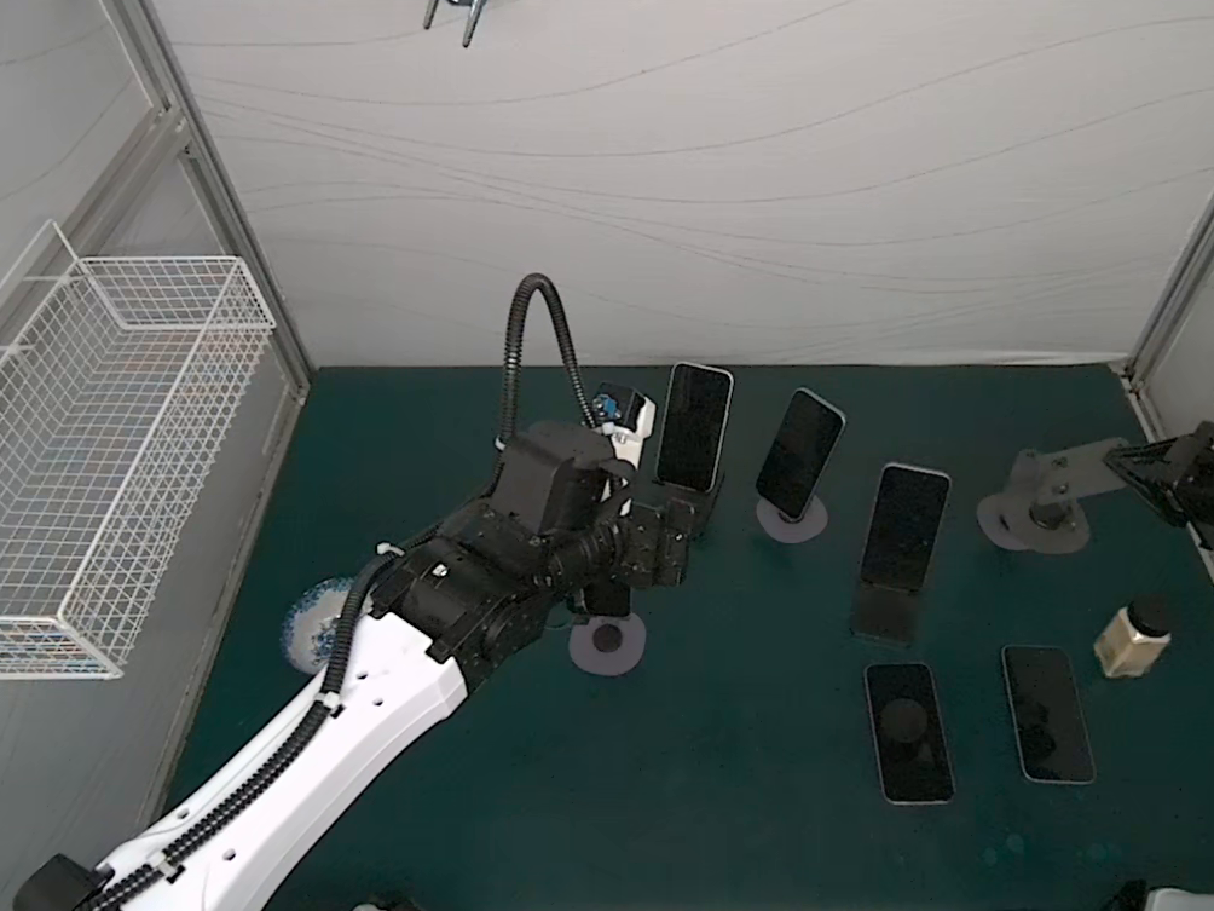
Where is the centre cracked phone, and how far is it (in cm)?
(901, 695), 93.9 cm
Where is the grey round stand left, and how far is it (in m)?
(605, 644), 0.978 m
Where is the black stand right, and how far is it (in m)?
(873, 617), 1.011 m
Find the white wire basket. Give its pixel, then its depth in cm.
(30, 515), 69.5 cm
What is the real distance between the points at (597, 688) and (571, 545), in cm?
44.3
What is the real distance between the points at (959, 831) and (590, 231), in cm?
78.8
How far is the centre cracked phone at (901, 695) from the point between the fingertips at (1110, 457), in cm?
32.8
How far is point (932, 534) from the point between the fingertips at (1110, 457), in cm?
20.0
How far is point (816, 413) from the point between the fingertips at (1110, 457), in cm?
30.2
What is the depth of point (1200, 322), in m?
1.18
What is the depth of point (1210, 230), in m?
1.08
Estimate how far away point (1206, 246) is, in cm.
109.8
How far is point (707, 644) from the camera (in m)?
0.97
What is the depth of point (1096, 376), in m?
1.26
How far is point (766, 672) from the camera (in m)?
0.94
